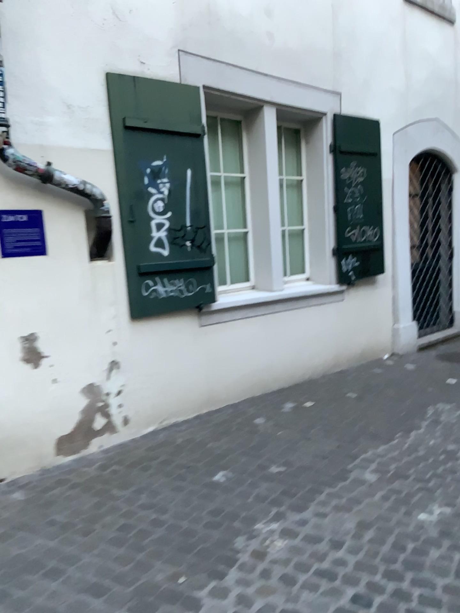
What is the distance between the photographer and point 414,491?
2723 mm

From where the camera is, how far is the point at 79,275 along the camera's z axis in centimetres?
336

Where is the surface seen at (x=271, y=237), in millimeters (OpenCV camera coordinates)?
(380, -572, 4656)

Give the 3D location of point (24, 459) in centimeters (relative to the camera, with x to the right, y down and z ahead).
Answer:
(-125, 98, 312)

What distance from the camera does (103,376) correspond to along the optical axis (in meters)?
3.48

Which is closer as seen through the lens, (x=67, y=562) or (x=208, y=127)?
(x=67, y=562)

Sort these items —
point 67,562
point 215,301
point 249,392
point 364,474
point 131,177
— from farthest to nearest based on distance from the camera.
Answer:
point 249,392
point 215,301
point 131,177
point 364,474
point 67,562

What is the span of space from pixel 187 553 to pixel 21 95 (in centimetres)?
268

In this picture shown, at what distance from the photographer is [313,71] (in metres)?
4.98

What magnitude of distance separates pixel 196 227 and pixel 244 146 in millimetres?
1202

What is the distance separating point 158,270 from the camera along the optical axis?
3734mm

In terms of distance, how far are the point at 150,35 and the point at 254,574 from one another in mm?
3461

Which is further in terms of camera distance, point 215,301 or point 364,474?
point 215,301

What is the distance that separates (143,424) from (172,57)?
2.72m

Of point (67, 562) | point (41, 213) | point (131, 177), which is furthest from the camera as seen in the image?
point (131, 177)

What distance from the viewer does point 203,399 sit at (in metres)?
4.15

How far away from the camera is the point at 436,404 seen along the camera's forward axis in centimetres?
416

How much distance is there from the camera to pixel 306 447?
11.0 feet

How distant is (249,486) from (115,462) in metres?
0.89

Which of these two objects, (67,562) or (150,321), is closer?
(67,562)

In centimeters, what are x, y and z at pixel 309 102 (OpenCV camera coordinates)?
(77, -190, 492)

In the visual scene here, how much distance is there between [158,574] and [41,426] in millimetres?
1437

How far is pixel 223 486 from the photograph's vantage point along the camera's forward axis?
9.39 feet
